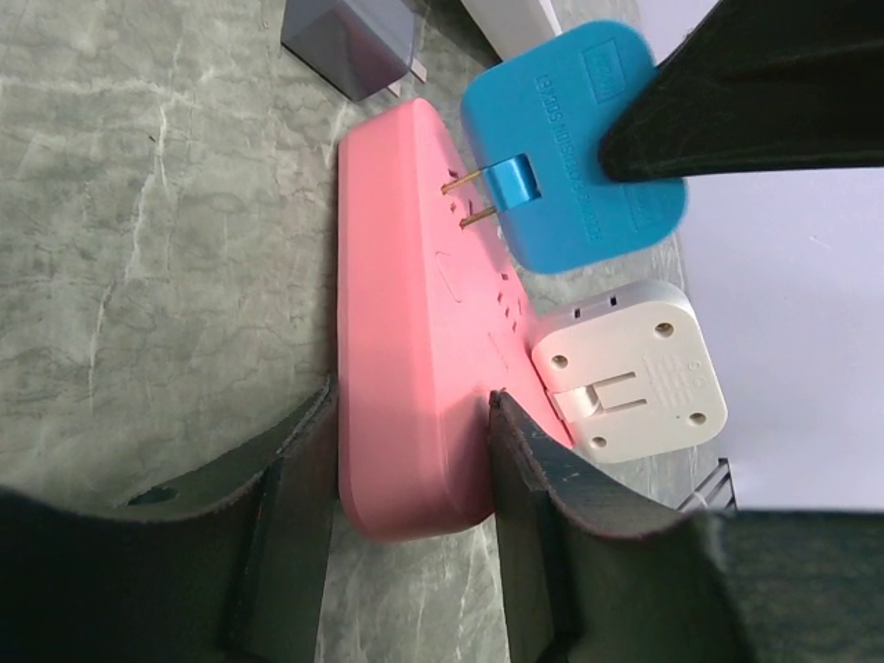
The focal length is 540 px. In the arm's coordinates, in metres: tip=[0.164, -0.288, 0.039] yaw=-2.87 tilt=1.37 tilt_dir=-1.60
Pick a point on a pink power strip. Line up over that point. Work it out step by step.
Pink power strip: pixel (415, 346)
Spot straight below the gripper: (418, 399)
Error right in the picture ≈ -0.016 m
Error up in the picture ≈ 0.009 m
Picture right, in the arm's axes = (cos(yaw), sin(yaw)) = (cos(-2.87), sin(-2.87)) = (-0.963, -0.268)
Picture up, in the arm's axes = (-sin(yaw), cos(yaw)) = (0.268, -0.963)
Move = error right × picture right + error up × picture up = -0.016 × (-0.963, -0.268) + 0.009 × (0.268, -0.963) = (0.018, -0.004) m
Goal = tip + move = (0.164, -0.288) + (0.018, -0.004) = (0.182, -0.292) m
Distance to move = √(0.018² + (-0.004)²) = 0.018 m
Lined up before the move (within 0.02 m)? 0.018 < 0.02, so yes
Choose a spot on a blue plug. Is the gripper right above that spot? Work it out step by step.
Blue plug: pixel (573, 138)
Spot straight below the gripper: (418, 399)
Error right in the picture ≈ 0.008 m
Error up in the picture ≈ 0.070 m
Picture right, in the arm's axes = (cos(yaw), sin(yaw)) = (cos(-2.87), sin(-2.87)) = (-0.963, -0.268)
Picture up, in the arm's axes = (-sin(yaw), cos(yaw)) = (0.268, -0.963)
Move = error right × picture right + error up × picture up = 0.008 × (-0.963, -0.268) + 0.070 × (0.268, -0.963) = (0.011, -0.070) m
Goal = tip + move = (0.164, -0.288) + (0.011, -0.070) = (0.175, -0.358) m
Distance to move = √(0.011² + (-0.070)²) = 0.071 m
Lined up (within 0.02 m)? 0.071 ≥ 0.02, so no
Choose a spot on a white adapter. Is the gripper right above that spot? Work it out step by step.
White adapter: pixel (629, 366)
Spot straight below the gripper: (418, 399)
Error right in the picture ≈ 0.074 m
Error up in the picture ≈ 0.021 m
Picture right, in the arm's axes = (cos(yaw), sin(yaw)) = (cos(-2.87), sin(-2.87)) = (-0.963, -0.268)
Picture up, in the arm's axes = (-sin(yaw), cos(yaw)) = (0.268, -0.963)
Move = error right × picture right + error up × picture up = 0.074 × (-0.963, -0.268) + 0.021 × (0.268, -0.963) = (-0.066, -0.040) m
Goal = tip + move = (0.164, -0.288) + (-0.066, -0.040) = (0.098, -0.328) m
Distance to move = √((-0.066)² + (-0.040)²) = 0.077 m
Lined up (within 0.02 m)? 0.077 ≥ 0.02, so no
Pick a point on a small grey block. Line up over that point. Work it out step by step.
Small grey block: pixel (352, 42)
Spot straight below the gripper: (418, 399)
Error right in the picture ≈ -0.027 m
Error up in the picture ≈ 0.108 m
Picture right, in the arm's axes = (cos(yaw), sin(yaw)) = (cos(-2.87), sin(-2.87)) = (-0.963, -0.268)
Picture up, in the arm's axes = (-sin(yaw), cos(yaw)) = (0.268, -0.963)
Move = error right × picture right + error up × picture up = -0.027 × (-0.963, -0.268) + 0.108 × (0.268, -0.963) = (0.055, -0.097) m
Goal = tip + move = (0.164, -0.288) + (0.055, -0.097) = (0.219, -0.385) m
Distance to move = √(0.055² + (-0.097)²) = 0.112 m
Lined up before the move (within 0.02 m)? 0.112 ≥ 0.02, so no
